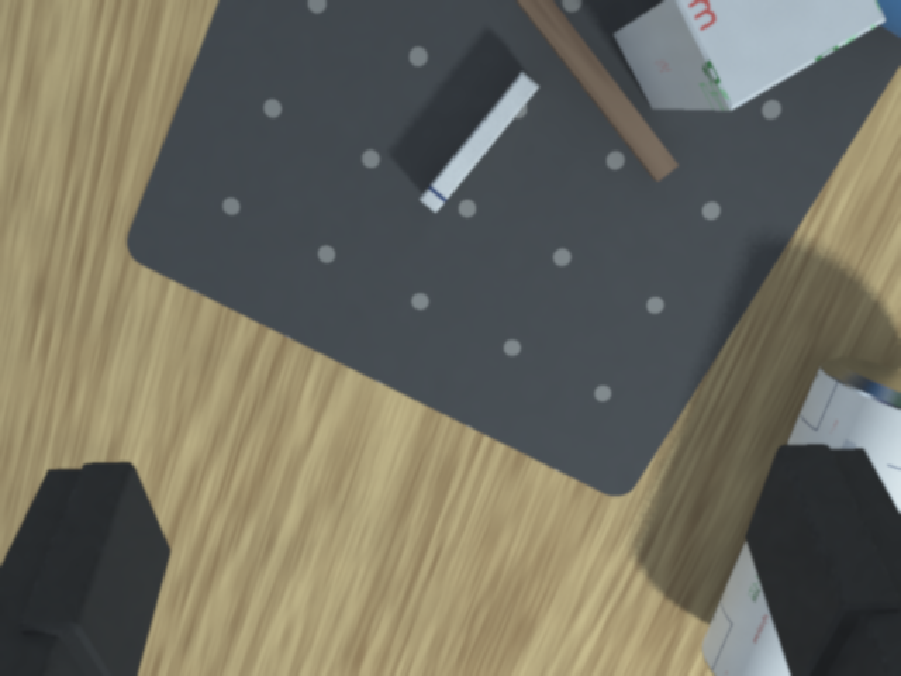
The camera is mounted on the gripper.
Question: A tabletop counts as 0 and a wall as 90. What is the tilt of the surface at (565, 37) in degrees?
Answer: 0

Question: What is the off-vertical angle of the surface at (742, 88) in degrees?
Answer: 90

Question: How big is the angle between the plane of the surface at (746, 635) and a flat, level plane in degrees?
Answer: 56

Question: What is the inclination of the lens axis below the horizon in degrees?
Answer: 74

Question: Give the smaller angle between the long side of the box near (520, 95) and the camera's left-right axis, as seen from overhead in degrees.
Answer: 50

